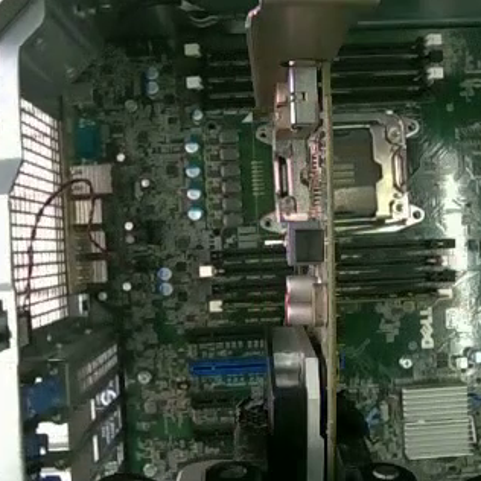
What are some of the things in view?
Motherboard, CPU socket, memory slots, heatsink, metal case
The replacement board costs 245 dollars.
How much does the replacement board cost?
The replacement board costs 245 dollars.
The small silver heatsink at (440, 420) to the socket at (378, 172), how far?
roughly 16.4 cm
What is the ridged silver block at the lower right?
A heatsink
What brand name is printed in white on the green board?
DELL
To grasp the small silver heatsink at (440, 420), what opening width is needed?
roughly 4.5 cm
